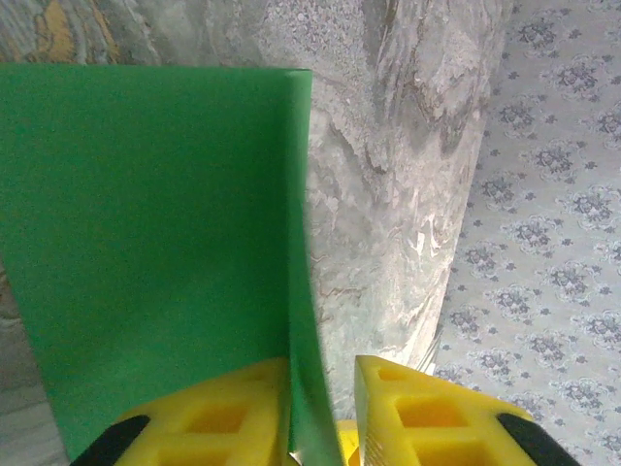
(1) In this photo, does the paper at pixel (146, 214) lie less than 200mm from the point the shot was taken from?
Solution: Yes.
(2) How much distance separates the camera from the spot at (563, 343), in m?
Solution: 0.596m, roughly.
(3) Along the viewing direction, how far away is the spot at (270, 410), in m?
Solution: Its depth is about 0.065m.
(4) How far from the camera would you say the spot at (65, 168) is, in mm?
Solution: Roughly 73mm from the viewpoint.
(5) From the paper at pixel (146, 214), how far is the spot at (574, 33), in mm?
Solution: That's roughly 652mm.
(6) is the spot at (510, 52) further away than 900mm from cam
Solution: No.
